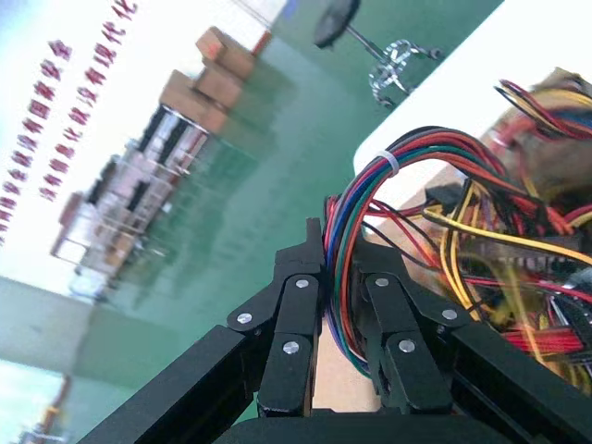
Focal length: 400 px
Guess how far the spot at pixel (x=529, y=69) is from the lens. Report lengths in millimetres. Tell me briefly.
The spot at pixel (x=529, y=69) lies at roughly 667 millimetres from the camera.
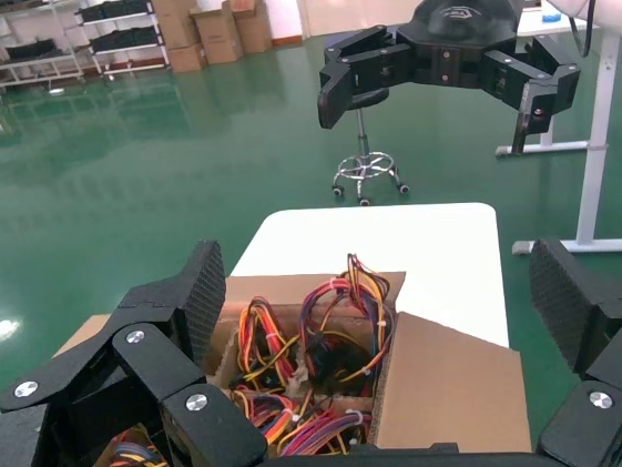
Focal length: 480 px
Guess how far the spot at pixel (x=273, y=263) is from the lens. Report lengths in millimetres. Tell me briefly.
The spot at pixel (x=273, y=263) lies at roughly 1035 millimetres from the camera.
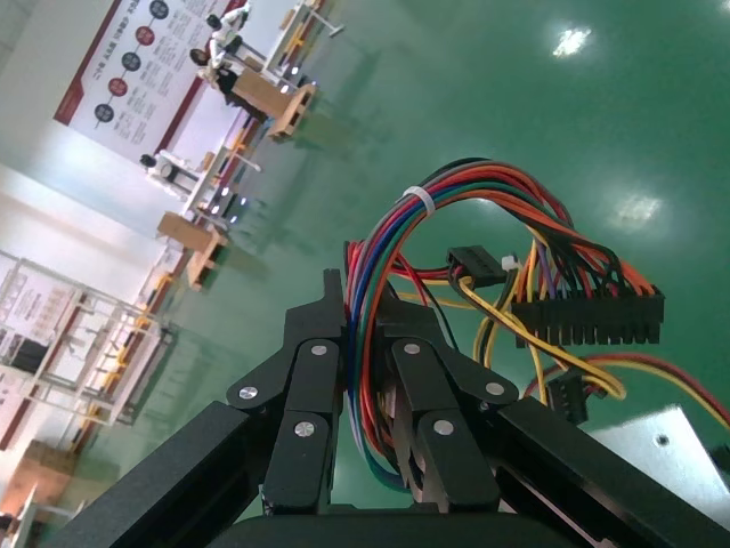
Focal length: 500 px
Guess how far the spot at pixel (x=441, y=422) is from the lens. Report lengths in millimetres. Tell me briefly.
The spot at pixel (x=441, y=422) lies at roughly 97 millimetres from the camera.
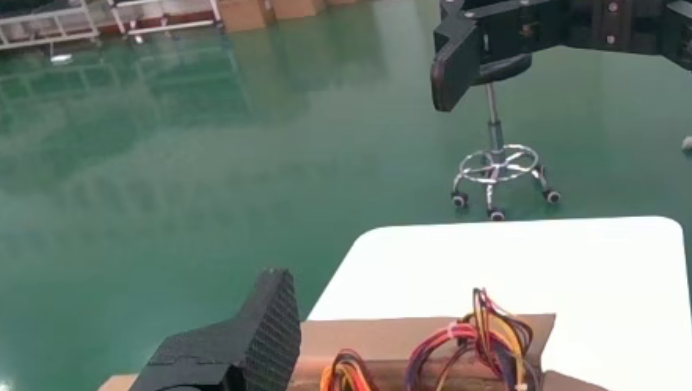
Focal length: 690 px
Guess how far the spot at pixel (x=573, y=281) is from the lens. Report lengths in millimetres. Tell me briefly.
The spot at pixel (x=573, y=281) lies at roughly 958 millimetres from the camera.
